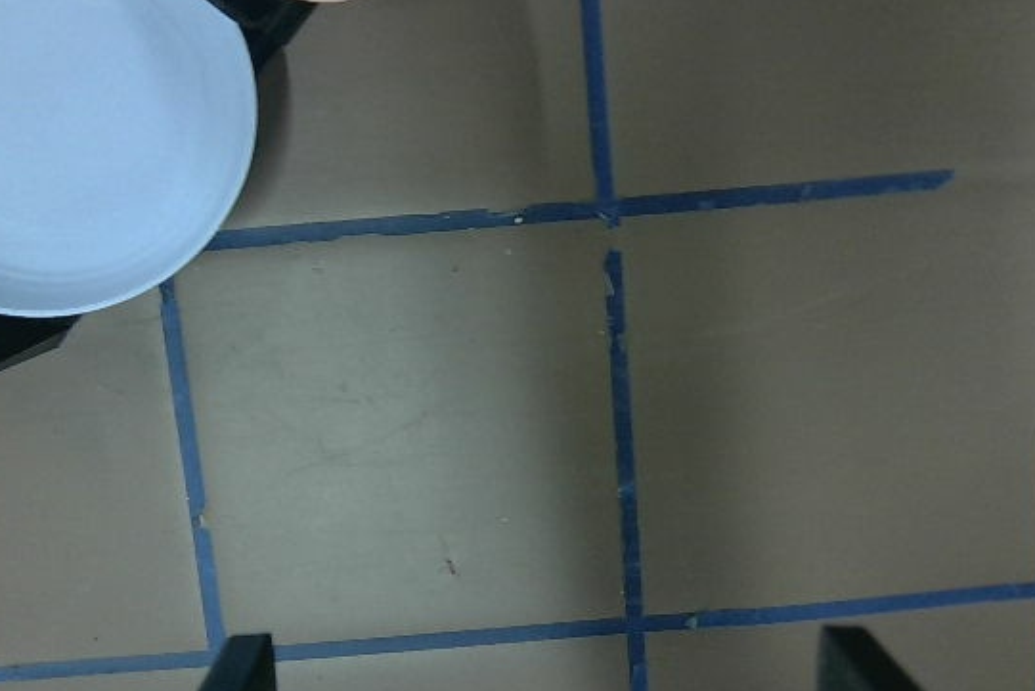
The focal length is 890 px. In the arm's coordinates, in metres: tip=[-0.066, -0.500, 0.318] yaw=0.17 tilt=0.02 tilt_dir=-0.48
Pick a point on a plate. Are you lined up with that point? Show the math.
Plate: pixel (54, 100)
Going straight down, the gripper lands at: (485, 363)
Offset right in the picture ≈ -0.215 m
Offset up in the picture ≈ 0.143 m
Picture right, in the arm's axes = (cos(yaw), sin(yaw)) = (cos(0.17), sin(0.17)) = (0.986, 0.169)
Picture up, in the arm's axes = (-sin(yaw), cos(yaw)) = (-0.169, 0.986)
Move = offset right × picture right + offset up × picture up = -0.215 × (0.986, 0.169) + 0.143 × (-0.169, 0.986) = (-0.236, 0.105) m
New position = tip + move = (-0.066, -0.500) + (-0.236, 0.105) = (-0.302, -0.395) m
Length of the move = √((-0.236)² + 0.105²) = 0.258 m
Lined up (within 0.02 m)? 0.258 ≥ 0.02, so no
